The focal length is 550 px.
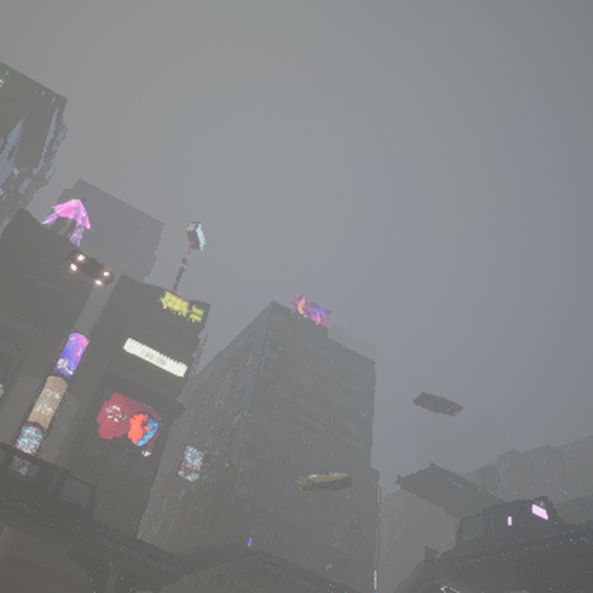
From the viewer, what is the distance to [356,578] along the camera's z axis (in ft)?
205

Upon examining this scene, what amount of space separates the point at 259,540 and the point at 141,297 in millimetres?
29978

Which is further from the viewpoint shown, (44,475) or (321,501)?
(321,501)

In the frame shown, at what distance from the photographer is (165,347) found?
62.8 meters

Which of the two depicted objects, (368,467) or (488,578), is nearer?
(488,578)

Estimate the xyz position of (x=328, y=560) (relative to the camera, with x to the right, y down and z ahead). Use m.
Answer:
(2.89, 27.93, 59.89)

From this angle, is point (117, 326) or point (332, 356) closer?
point (117, 326)

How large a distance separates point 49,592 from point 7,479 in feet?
43.5

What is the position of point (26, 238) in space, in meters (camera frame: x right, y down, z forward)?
(-31.25, -6.69, 59.66)

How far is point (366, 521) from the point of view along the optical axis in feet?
220

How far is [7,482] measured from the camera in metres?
37.2

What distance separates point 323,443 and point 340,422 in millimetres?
5423

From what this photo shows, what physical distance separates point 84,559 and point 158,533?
32.0m

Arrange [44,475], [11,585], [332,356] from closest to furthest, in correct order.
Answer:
1. [44,475]
2. [11,585]
3. [332,356]

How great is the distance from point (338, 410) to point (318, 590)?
28.2 m

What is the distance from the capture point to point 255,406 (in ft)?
212

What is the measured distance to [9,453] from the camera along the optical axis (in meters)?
38.2

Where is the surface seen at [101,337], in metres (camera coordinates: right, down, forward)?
(-22.09, 4.65, 59.46)

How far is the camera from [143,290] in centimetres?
6518

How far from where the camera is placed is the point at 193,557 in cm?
4299

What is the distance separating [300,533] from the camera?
195 feet

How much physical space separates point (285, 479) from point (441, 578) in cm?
1903

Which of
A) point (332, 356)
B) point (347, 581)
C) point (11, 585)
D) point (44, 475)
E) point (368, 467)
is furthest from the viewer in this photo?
point (332, 356)
